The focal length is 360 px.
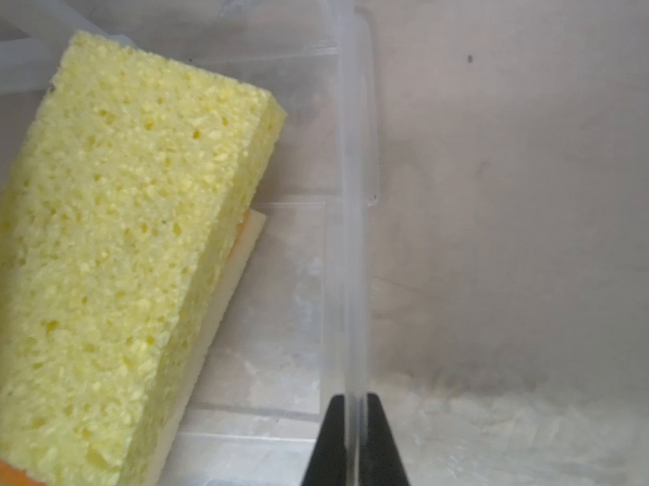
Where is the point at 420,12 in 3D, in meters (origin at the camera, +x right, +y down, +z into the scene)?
(0.041, -0.092, 0.144)

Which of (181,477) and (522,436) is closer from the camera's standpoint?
(522,436)

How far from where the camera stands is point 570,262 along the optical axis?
4.92 inches

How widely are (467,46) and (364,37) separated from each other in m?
0.044

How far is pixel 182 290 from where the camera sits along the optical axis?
108 millimetres

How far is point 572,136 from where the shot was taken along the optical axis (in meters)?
0.127

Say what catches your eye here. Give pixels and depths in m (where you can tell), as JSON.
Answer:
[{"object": "yellow sponge", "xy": [117, 261], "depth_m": 0.113}, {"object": "clear plastic bin", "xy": [350, 177]}]

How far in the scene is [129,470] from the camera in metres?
0.110

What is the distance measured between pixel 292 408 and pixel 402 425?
4.3 centimetres

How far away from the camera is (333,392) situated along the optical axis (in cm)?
14.3

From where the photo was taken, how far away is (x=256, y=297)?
0.152 meters

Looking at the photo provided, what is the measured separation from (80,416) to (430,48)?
0.555 feet

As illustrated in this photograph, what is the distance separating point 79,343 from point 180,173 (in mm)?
54

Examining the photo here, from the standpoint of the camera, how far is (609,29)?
12.6cm

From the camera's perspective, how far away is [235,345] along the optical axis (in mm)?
153

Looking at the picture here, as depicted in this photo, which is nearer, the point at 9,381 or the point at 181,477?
the point at 9,381

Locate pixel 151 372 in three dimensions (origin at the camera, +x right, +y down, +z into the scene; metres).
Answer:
(-0.048, 0.034, 0.107)
